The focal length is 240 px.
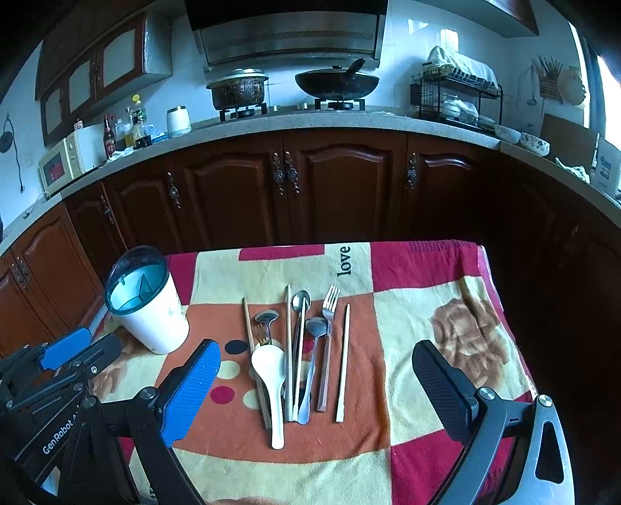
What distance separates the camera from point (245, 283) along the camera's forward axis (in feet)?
1.398

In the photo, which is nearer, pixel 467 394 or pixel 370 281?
pixel 467 394

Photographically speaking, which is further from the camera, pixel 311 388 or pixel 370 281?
pixel 370 281

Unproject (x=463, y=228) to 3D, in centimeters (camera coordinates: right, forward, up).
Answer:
(62.1, 83.1, 19.5)

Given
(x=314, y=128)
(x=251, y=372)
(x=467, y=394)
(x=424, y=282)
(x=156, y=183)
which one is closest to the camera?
(x=467, y=394)

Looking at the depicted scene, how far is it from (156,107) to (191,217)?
891mm

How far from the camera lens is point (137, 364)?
1.005 ft

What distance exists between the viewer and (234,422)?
0.816 feet

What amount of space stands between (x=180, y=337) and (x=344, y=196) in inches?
25.88

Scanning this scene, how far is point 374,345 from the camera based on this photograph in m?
0.333

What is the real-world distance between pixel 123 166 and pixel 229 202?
0.483 meters

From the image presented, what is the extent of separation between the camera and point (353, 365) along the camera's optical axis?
310mm

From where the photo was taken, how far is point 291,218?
0.830 m

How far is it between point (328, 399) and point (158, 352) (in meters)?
0.280

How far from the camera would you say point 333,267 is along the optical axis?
1.399 feet

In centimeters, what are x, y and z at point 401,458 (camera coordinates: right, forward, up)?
(10.2, 20.1, -20.8)

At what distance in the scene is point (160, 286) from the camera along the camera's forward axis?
0.281 meters

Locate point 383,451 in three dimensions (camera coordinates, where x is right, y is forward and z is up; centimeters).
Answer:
(8.1, 21.2, -20.1)

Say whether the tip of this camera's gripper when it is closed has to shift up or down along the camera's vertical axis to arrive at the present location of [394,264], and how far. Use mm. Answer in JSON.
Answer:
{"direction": "up", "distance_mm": 57}

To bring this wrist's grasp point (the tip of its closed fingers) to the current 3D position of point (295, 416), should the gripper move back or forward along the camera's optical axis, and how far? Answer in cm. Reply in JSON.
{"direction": "forward", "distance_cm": 12.4}

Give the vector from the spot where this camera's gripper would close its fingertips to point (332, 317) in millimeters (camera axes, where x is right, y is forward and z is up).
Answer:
(30, 250, -29)

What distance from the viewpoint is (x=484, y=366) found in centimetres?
27.0

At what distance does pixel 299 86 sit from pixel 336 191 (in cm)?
50.7

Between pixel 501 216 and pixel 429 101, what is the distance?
2.327 ft

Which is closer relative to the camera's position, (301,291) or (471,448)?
(471,448)

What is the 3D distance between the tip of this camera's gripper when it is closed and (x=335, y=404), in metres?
0.187

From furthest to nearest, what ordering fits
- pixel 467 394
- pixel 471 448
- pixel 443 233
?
pixel 443 233 → pixel 467 394 → pixel 471 448
